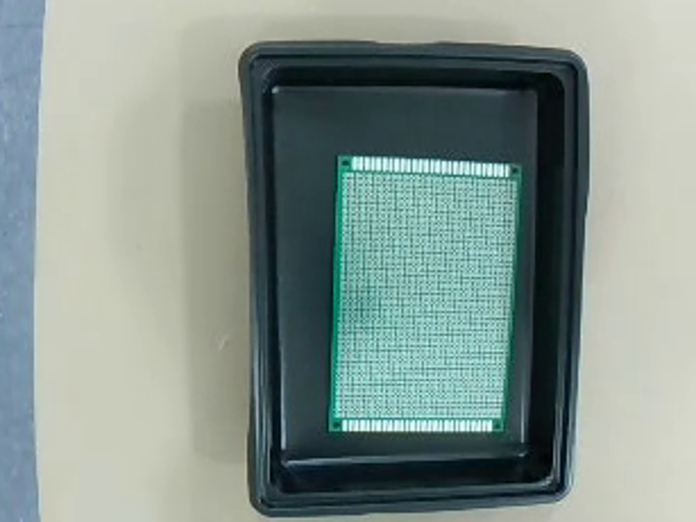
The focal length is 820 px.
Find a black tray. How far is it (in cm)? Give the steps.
Location: (320, 100)
Edge pixels: (412, 46), (412, 509)
Apparent size = 509 - 46 = 463 px
Actual size: about 18.9 cm
Distance from the camera = focal length * actual size / apparent size = 820 * 18.9 / 463 = 33.5 cm
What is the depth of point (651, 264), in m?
0.351
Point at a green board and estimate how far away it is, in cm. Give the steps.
Location: (425, 259)
Edge pixels: (419, 432), (429, 160)
Apparent size = sqrt((429 - 419)^2 + (432 - 160)^2) = 272 px
Actual size: about 11.9 cm
Distance from the camera = focal length * actual size / apparent size = 820 * 11.9 / 272 = 35.9 cm
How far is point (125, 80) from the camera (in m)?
0.325
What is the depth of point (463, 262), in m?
0.345
